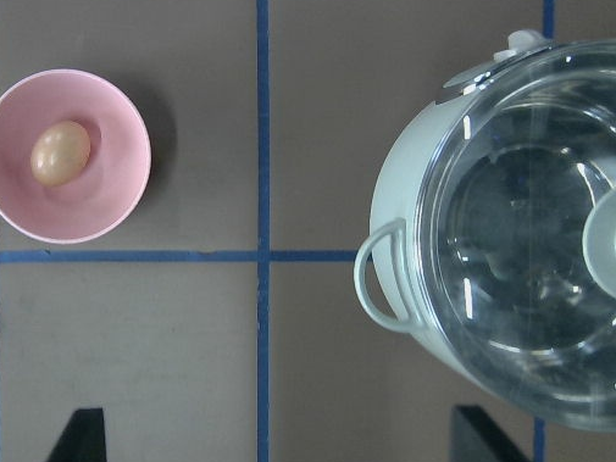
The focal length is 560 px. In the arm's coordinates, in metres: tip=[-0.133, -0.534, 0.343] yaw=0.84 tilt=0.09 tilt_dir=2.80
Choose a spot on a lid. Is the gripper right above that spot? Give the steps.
Lid: at (517, 176)
Going straight down, the gripper lands at: (258, 275)
Offset right in the picture: about 0.203 m
Offset up in the picture: about 0.082 m
Picture right, in the arm's axes = (cos(yaw), sin(yaw)) = (cos(0.84), sin(0.84)) = (0.667, 0.745)
Picture up, in the arm's axes = (-sin(yaw), cos(yaw)) = (-0.745, 0.667)
Move = offset right * picture right + offset up * picture up = 0.203 * (0.667, 0.745) + 0.082 * (-0.745, 0.667) = (0.074, 0.206) m
Target = tip + move = (-0.133, -0.534) + (0.074, 0.206) = (-0.059, -0.328) m
Distance to move = sqrt(0.074^2 + 0.206^2) = 0.219 m
Lined up (within 0.02 m)? 0.219 >= 0.02, so no
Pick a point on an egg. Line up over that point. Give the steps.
Egg: at (62, 148)
Going straight down, the gripper lands at: (258, 275)
Offset right in the picture: about -0.160 m
Offset up in the picture: about 0.109 m
Picture right, in the arm's axes = (cos(yaw), sin(yaw)) = (cos(0.84), sin(0.84)) = (0.667, 0.745)
Picture up, in the arm's axes = (-sin(yaw), cos(yaw)) = (-0.745, 0.667)
Move = offset right * picture right + offset up * picture up = -0.160 * (0.667, 0.745) + 0.109 * (-0.745, 0.667) = (-0.188, -0.046) m
Target = tip + move = (-0.133, -0.534) + (-0.188, -0.046) = (-0.321, -0.580) m
Distance to move = sqrt((-0.188)^2 + (-0.046)^2) = 0.194 m
Lined up already (within 0.02 m)? 0.194 >= 0.02, so no
